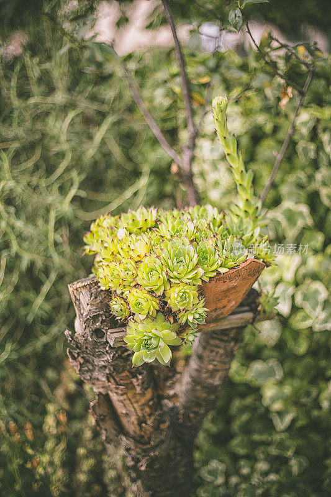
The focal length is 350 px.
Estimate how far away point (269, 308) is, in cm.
43.9
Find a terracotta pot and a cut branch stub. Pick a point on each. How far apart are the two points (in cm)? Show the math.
Terracotta pot: at (230, 289), depth ≈ 36.7 cm
Cut branch stub: at (112, 365), depth ≈ 41.4 cm
Gap across the image ≈ 16.3 cm
Depth gap = 41.4 − 36.7 = 4.7 cm
Straight-line distance = √(gap across the image² + depth gap²) = √(16.3² + 4.7²) = 17.0 cm
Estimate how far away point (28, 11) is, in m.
0.705
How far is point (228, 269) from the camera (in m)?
0.354
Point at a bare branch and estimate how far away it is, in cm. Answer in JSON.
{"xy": [287, 137], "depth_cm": 54.5}
